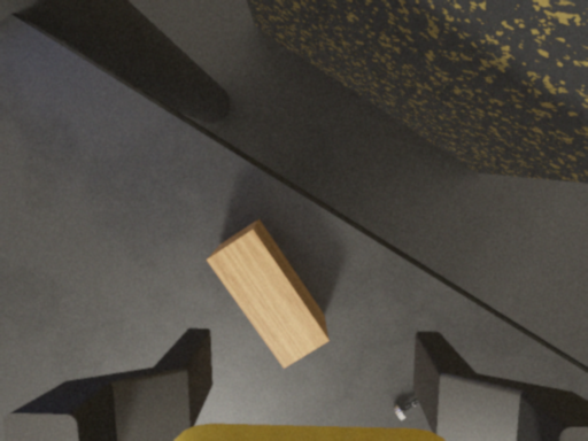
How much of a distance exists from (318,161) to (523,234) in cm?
53.1

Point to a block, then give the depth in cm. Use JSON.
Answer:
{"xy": [270, 293], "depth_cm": 22.5}

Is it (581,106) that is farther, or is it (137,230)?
(581,106)

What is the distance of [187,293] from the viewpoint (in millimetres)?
264

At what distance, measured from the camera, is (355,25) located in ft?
1.80

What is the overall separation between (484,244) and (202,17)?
2.784 ft

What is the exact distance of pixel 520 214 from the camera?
3.135ft

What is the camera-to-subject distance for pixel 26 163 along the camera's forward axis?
25.1 cm

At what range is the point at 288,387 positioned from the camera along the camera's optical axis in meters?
0.28

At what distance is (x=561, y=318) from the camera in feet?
3.27

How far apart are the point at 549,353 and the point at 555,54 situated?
255mm

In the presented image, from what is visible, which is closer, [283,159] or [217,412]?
[217,412]

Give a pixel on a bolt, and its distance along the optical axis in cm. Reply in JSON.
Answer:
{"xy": [404, 408], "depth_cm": 27.1}

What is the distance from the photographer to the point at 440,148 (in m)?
0.93

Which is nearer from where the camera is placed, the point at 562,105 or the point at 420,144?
the point at 562,105

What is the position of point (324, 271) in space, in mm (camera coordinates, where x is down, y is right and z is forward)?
(34, 20, 262)

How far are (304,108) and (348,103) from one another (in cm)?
10.2

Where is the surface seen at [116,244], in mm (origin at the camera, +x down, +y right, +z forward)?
(15, -116, 259)

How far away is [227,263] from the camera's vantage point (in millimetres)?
223
